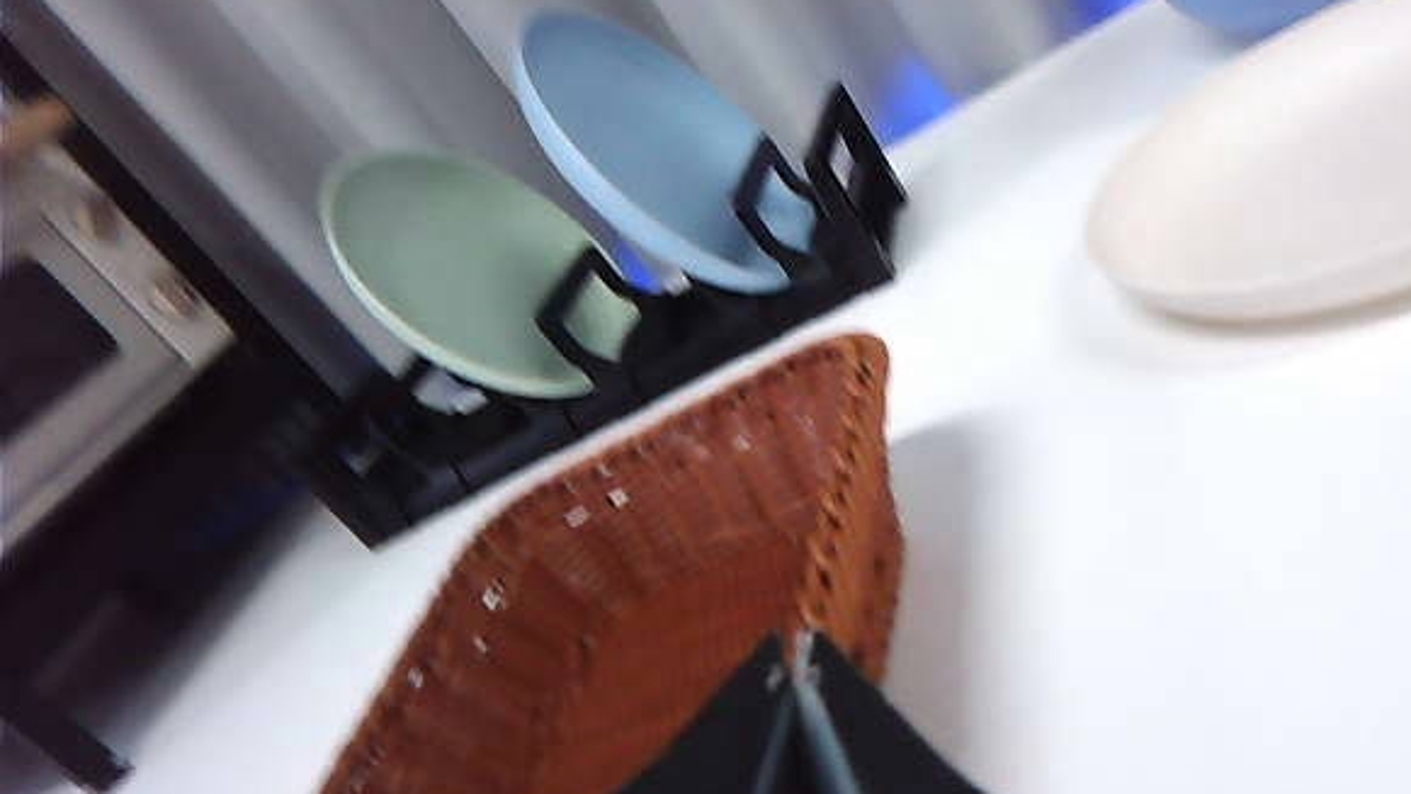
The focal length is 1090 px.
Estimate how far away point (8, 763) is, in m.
0.844
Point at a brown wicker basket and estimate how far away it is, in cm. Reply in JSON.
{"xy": [608, 600], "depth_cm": 44.9}
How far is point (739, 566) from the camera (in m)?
0.423
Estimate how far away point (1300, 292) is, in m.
0.331
